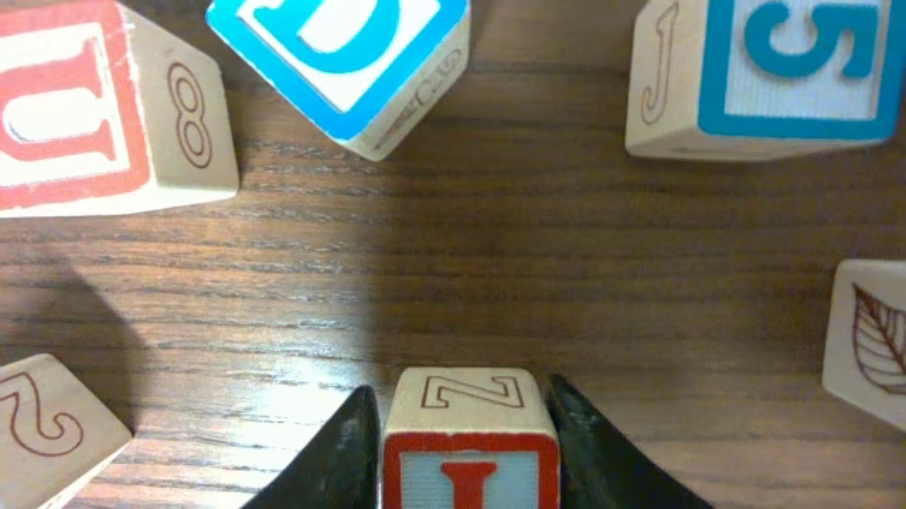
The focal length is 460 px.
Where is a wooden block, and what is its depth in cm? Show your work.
Location: (470, 433)
Endpoints: (385, 438), (557, 438)
Apparent size = 557 − 385 = 172 px
True size ≈ 2.9 cm
Distance from the camera = focal length × true size / apparent size = 460 × 2.9 / 172 = 7.8 cm
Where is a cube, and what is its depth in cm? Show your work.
Location: (867, 327)
Endpoints: (864, 260), (864, 409)
Apparent size = 409 − 260 = 149 px
True size ≈ 3.0 cm
Distance from the camera = focal length × true size / apparent size = 460 × 3.0 / 149 = 9.3 cm
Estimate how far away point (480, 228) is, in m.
0.102
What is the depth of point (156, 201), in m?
0.086
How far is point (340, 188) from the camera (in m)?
0.102
